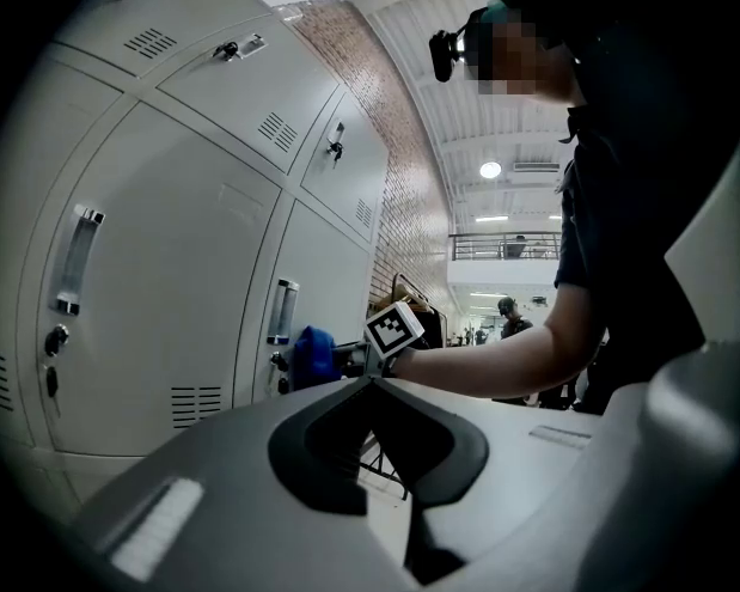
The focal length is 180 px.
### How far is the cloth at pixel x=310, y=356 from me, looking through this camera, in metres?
0.280

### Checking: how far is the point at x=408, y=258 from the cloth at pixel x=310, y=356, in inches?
75.0

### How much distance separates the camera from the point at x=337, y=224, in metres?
0.387

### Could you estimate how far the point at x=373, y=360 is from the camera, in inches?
10.6

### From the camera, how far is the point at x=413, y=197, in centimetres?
215.1

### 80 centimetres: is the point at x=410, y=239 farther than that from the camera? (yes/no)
yes

